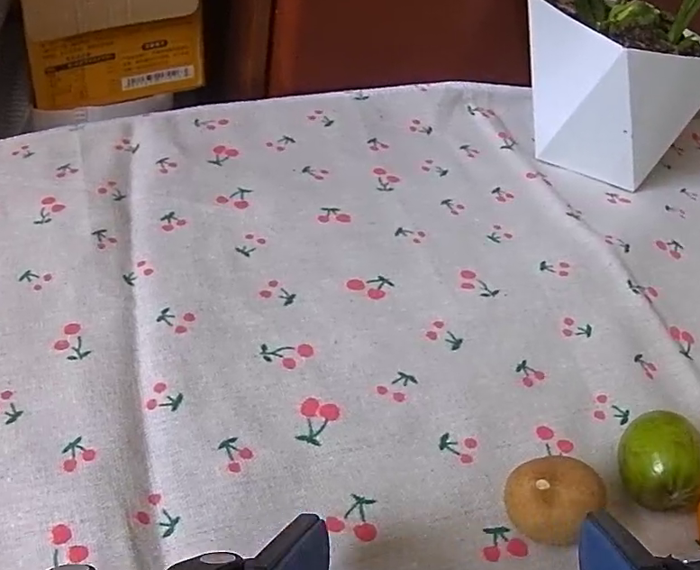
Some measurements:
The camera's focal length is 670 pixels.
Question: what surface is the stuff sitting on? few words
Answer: a table with a cherry-print tablecloth

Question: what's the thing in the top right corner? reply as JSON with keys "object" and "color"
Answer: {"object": "potted plant", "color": "white pot with green leaves"}

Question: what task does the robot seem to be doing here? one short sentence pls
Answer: The gripper seems to be reaching to pick up one of the fruits.

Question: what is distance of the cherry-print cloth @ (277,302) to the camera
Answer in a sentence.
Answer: Relative to the camera, the cherry-print cloth @ (277,302) sits at a depth of 24.4cm.

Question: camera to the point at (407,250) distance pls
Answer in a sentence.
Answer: From the viewpoint of this photo, the point at (407,250) is 27.5cm away.

